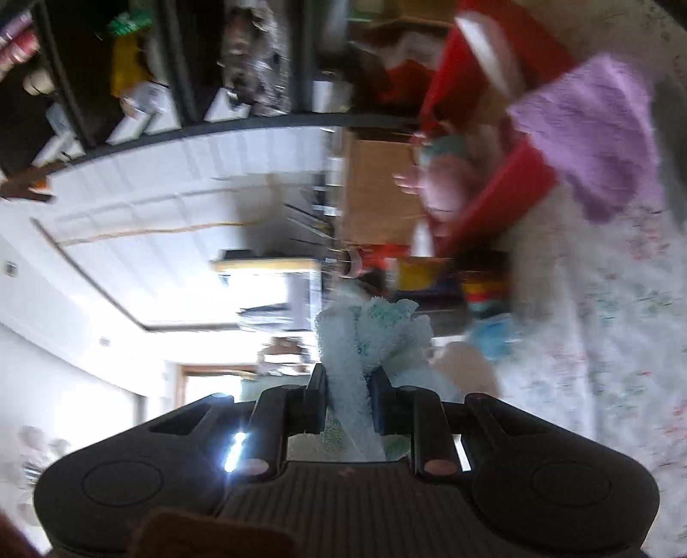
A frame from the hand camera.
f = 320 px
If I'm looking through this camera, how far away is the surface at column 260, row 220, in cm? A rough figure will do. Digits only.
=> 139
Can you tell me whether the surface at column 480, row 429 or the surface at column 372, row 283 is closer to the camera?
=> surface at column 480, row 429
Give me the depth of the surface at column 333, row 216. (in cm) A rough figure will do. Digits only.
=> 105
